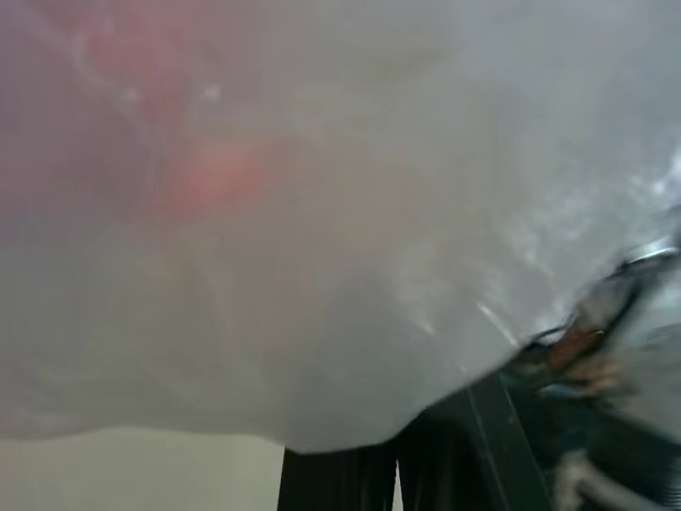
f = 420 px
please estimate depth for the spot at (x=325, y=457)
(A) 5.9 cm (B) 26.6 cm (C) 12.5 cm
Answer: A
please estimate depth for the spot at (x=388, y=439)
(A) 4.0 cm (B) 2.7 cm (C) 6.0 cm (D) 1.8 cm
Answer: C
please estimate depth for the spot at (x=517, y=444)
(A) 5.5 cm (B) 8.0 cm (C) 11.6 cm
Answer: A
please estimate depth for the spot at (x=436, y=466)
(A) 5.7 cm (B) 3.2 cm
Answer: A
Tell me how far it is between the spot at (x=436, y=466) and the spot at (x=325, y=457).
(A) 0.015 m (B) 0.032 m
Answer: A
